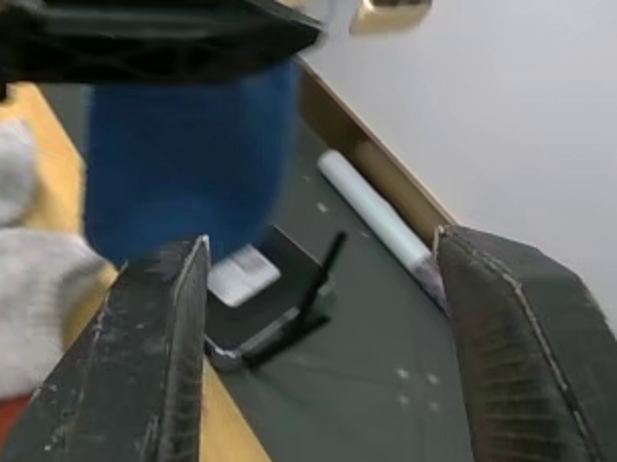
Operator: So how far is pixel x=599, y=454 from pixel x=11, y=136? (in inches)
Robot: 14.3
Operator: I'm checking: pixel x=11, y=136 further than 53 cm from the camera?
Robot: no
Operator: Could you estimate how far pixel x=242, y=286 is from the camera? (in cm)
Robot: 110.3
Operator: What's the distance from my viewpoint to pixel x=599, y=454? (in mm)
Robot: 64
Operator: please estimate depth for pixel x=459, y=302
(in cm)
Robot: 9.8
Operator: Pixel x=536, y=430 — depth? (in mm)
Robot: 71
